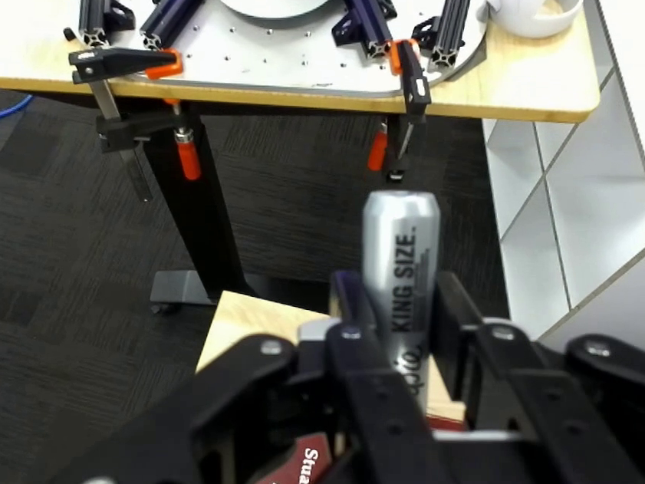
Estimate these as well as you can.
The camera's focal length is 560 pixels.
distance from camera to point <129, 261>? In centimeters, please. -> That's 140.0 centimeters.
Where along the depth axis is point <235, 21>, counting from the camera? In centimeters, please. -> Close to 60.4 centimeters.
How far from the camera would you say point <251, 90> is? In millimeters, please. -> The depth is 578 millimeters.
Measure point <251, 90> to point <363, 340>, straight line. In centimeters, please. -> Best guess: 49.3 centimeters.
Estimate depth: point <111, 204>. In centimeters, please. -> Approximately 147.7 centimeters.
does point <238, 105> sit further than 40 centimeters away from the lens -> Yes
